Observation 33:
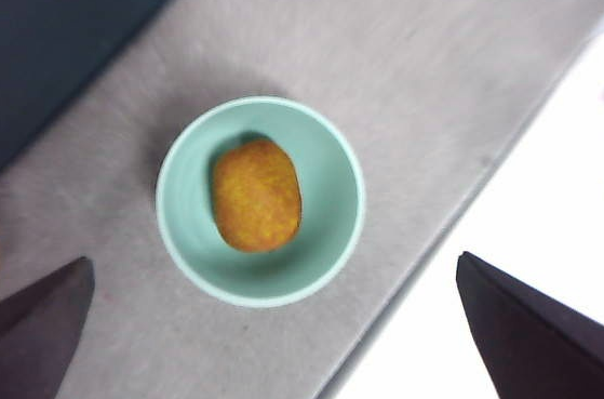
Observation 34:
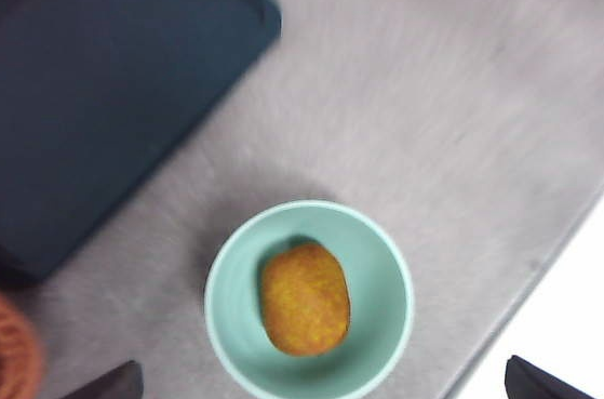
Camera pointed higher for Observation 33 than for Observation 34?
No.
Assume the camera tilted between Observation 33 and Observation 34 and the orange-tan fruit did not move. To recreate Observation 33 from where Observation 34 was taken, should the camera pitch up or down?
Down.
